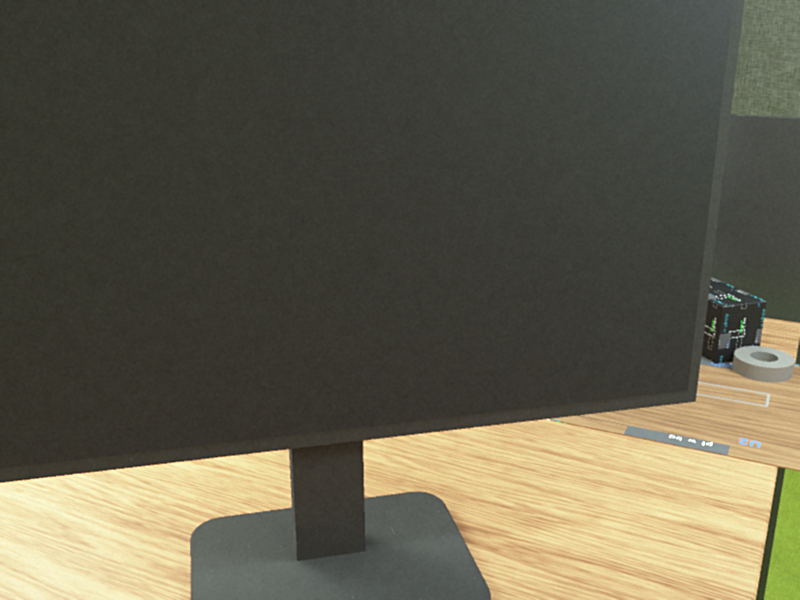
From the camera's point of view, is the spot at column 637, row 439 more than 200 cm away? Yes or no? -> No
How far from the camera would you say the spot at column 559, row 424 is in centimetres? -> 91 cm
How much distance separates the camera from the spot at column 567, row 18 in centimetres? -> 57 cm
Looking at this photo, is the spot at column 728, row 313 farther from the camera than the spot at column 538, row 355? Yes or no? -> Yes
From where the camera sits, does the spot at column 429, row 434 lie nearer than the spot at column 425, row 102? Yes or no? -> No
